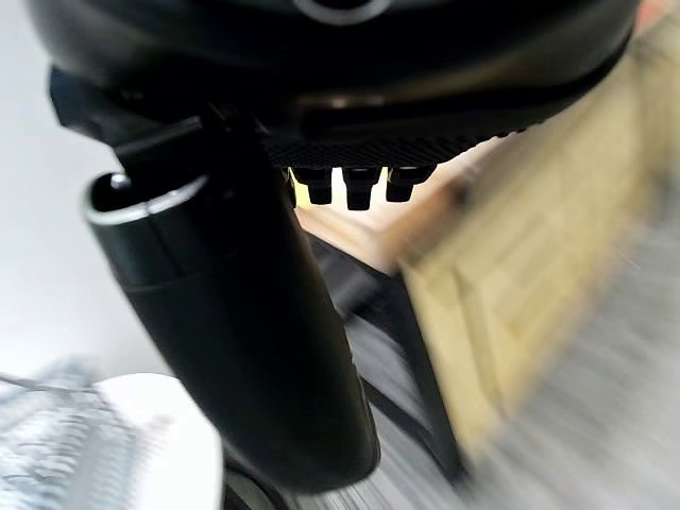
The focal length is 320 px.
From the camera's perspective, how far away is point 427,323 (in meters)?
0.461

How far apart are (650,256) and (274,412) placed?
132.9 centimetres

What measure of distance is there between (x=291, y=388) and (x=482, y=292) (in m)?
0.532

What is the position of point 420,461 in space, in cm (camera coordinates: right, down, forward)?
(19.4, 47.1, 76.3)

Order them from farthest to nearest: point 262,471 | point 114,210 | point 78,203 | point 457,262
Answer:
point 78,203, point 457,262, point 262,471, point 114,210

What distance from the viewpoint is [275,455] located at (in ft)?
0.239

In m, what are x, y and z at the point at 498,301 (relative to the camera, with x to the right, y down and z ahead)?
(0.285, 0.064, 0.570)

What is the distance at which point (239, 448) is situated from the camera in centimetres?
7.0

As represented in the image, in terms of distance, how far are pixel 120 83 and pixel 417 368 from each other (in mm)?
483

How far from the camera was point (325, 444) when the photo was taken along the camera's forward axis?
0.077 m

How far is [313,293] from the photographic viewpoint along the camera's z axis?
6.7 cm

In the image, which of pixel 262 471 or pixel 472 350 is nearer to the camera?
pixel 262 471

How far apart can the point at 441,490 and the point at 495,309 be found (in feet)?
1.436

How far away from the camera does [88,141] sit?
70.0cm

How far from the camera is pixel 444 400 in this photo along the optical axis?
0.515 meters

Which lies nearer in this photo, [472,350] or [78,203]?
[472,350]

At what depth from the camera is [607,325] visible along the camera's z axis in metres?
0.851

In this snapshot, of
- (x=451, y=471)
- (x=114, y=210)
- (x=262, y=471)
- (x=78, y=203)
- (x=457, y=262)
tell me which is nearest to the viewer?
(x=114, y=210)

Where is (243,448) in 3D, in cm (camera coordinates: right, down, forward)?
(-2.1, 4.0, 7.0)

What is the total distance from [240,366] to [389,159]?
5.9 centimetres

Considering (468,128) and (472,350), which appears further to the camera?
(472,350)

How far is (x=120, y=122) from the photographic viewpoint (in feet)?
0.167

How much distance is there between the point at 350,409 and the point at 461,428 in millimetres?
579
